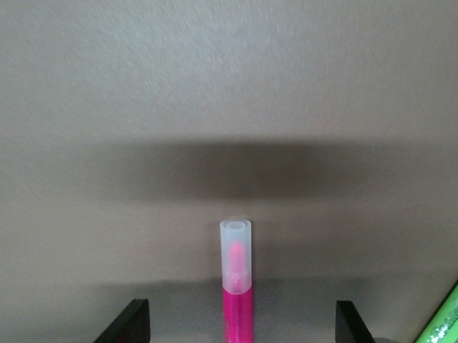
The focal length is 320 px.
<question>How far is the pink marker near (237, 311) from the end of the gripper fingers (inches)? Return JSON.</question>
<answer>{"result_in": 0.2}</answer>
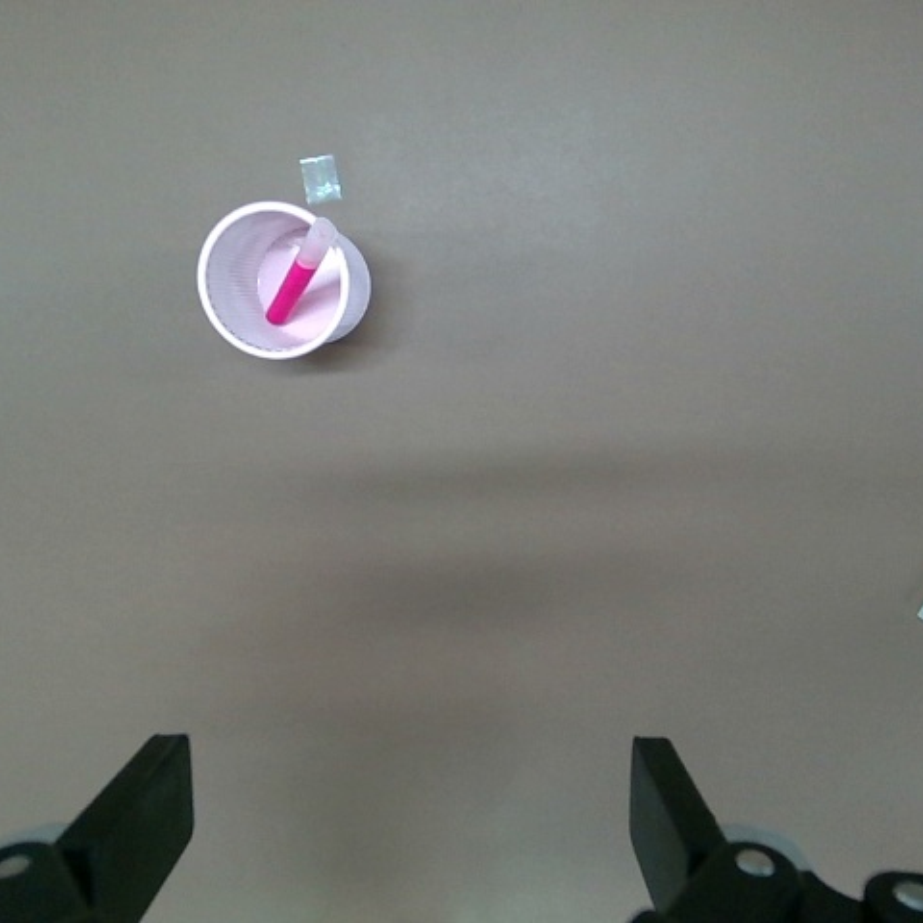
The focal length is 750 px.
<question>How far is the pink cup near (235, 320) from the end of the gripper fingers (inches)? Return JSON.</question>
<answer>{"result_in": 14.4}</answer>
